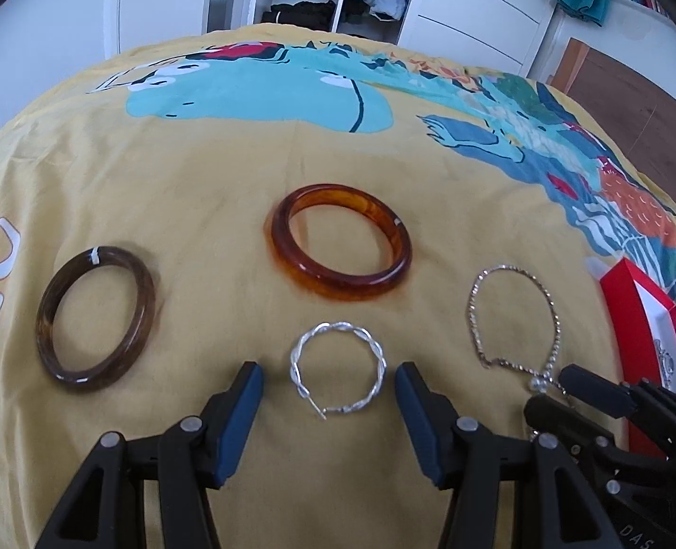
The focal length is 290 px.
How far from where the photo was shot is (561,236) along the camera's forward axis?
0.707 feet

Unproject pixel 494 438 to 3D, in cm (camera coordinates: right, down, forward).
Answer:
(4.5, 4.5, 6.4)

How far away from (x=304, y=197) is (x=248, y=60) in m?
0.388

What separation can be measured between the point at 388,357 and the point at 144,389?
10.5 centimetres

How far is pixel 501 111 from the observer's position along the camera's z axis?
0.486m

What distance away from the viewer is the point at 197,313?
11.4 centimetres

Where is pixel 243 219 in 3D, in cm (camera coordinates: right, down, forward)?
(-5.0, -3.0, 14.8)

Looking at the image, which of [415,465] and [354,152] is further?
[354,152]

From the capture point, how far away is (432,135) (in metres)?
0.272

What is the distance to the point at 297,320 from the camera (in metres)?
0.123

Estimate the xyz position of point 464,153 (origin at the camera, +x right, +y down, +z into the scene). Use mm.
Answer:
(130, -126, 263)

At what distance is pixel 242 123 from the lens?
8.22 inches

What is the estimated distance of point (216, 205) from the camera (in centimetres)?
15.0

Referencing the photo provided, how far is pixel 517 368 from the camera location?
0.429 ft

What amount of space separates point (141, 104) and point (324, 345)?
1.054 ft

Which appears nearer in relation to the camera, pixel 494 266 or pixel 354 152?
pixel 494 266

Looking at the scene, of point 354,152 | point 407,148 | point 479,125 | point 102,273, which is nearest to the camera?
point 102,273

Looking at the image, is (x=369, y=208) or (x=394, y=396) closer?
(x=394, y=396)

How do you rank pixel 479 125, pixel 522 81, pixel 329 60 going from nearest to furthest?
pixel 479 125
pixel 329 60
pixel 522 81

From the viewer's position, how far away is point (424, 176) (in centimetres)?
21.2

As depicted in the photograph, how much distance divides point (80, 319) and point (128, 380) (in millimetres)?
45

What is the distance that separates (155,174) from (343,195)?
12.5cm

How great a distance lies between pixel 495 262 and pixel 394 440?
132 mm
